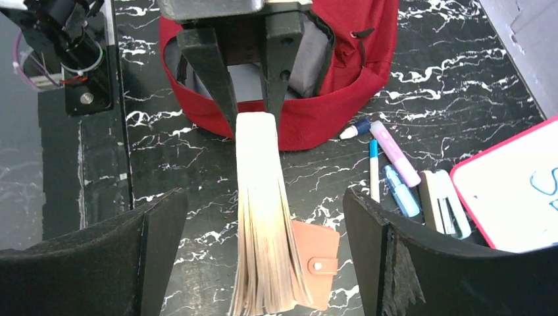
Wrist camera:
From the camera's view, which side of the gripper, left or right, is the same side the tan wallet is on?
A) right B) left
A)
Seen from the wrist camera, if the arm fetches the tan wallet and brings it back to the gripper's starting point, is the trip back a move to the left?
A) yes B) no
A)
